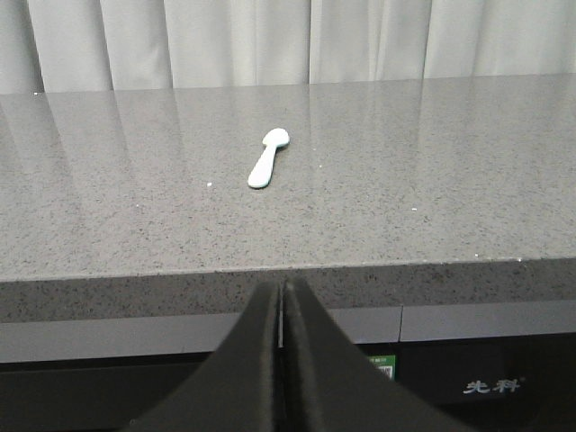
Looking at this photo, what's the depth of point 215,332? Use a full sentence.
From the lens, point 215,332 is about 0.356 m away.
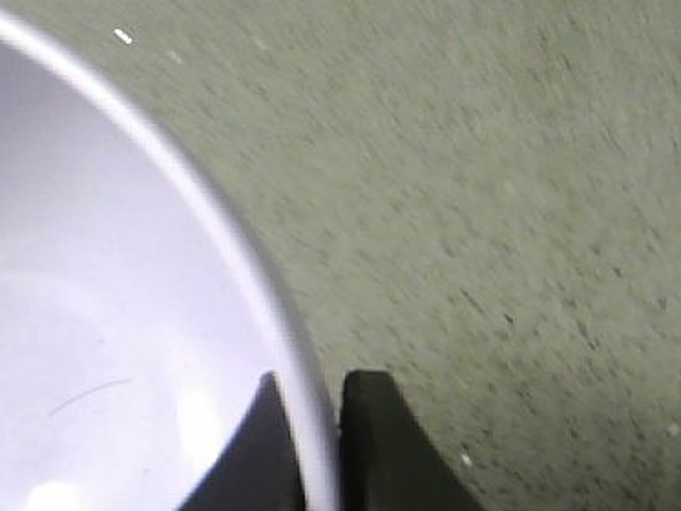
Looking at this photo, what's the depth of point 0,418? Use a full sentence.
From the lens, point 0,418 is about 0.174 m away.
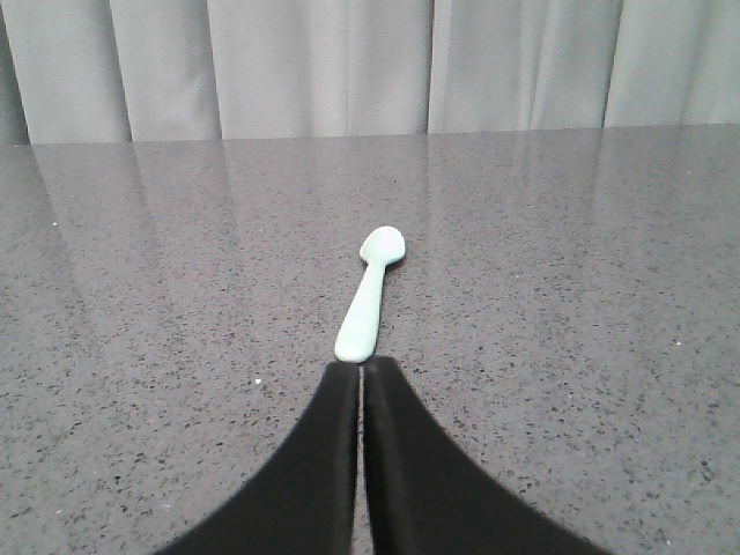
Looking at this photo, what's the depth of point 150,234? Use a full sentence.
From the lens, point 150,234 is about 0.478 m away.
